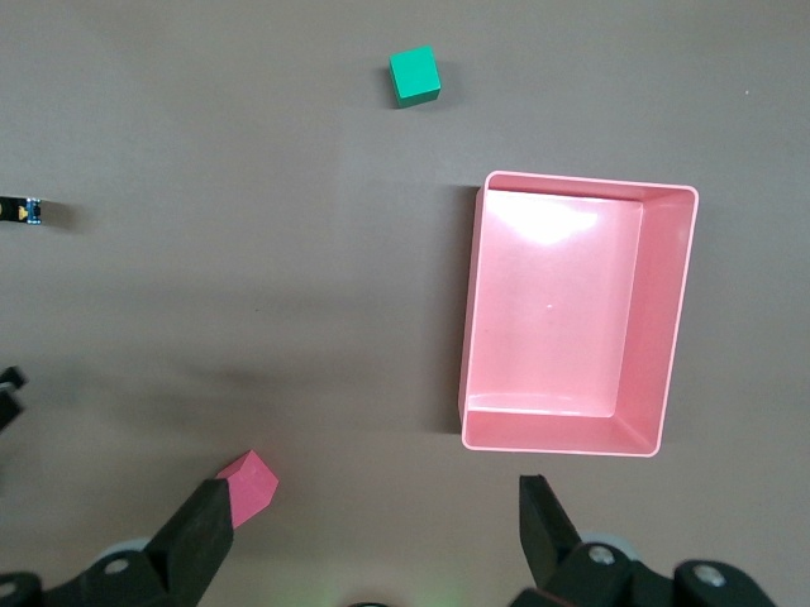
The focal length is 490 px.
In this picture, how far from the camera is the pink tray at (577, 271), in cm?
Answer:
65.0 centimeters
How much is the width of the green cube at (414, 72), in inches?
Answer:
2.0 inches
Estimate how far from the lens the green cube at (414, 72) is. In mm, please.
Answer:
555 millimeters
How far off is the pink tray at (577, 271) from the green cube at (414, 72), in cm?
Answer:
32.4 centimeters
